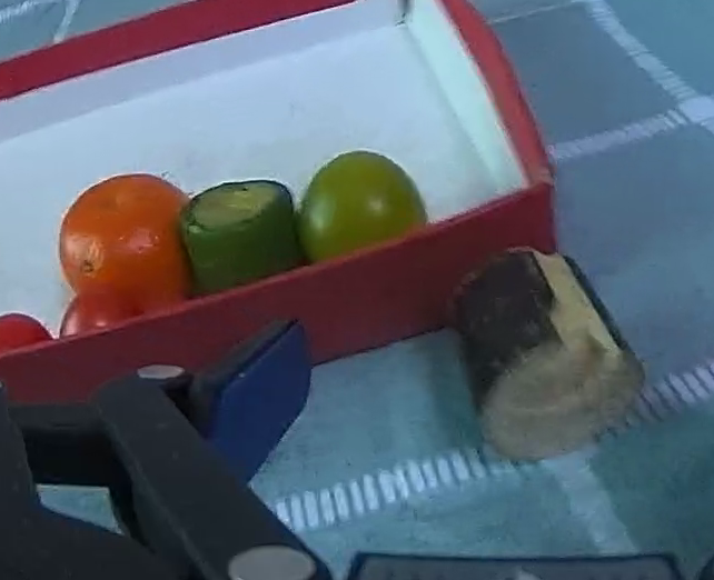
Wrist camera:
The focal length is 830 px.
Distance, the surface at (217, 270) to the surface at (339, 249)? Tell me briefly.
Somewhere around 33 mm.
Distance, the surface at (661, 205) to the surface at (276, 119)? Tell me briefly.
Somewhere around 149 mm.
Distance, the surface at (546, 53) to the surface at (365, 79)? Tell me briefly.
Somewhere around 72 mm.
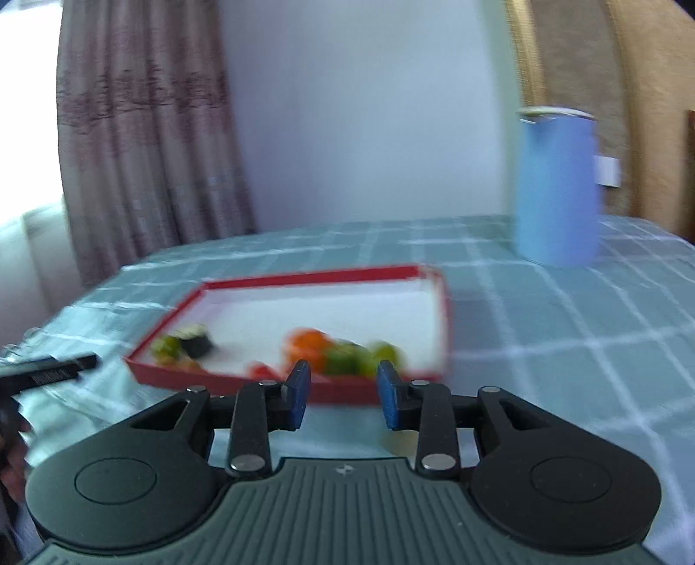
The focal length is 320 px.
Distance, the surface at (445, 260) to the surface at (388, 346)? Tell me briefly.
Somewhere around 271 mm.
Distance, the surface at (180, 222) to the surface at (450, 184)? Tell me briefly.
Somewhere around 1027 mm.
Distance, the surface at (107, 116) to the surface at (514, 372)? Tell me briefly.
Somewhere around 1303 mm.
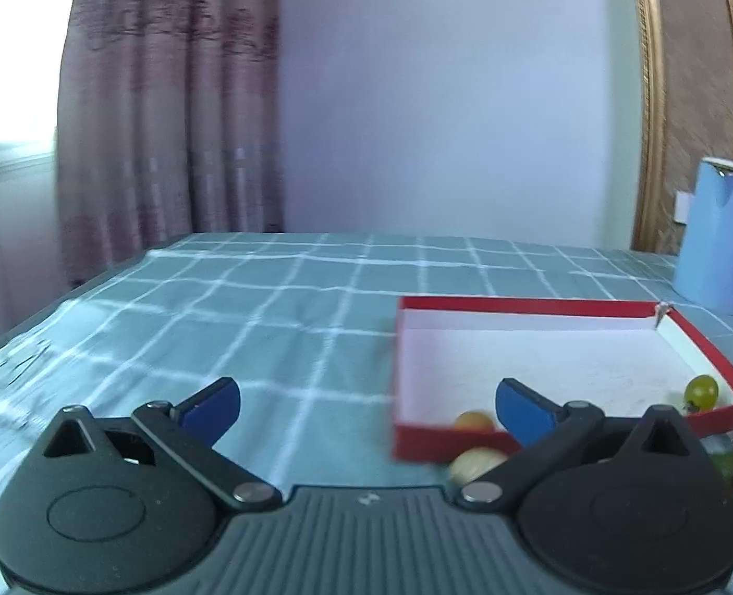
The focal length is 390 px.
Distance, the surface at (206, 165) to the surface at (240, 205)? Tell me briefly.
Somewhere around 269 mm.
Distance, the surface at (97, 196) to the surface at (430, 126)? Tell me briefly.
Somewhere around 981 mm.
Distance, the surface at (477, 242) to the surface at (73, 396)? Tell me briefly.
Somewhere around 665 mm.
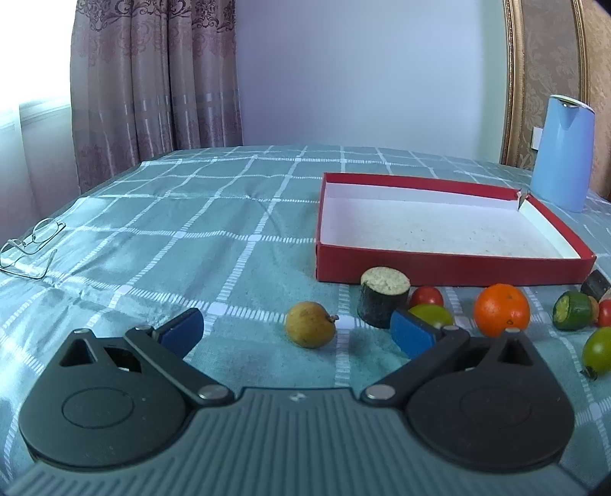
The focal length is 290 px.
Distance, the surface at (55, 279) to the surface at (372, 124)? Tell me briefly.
Somewhere around 1191 mm.
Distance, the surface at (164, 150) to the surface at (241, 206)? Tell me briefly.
Somewhere around 753 mm.
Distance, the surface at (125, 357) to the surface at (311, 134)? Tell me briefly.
Somewhere around 1276 mm.
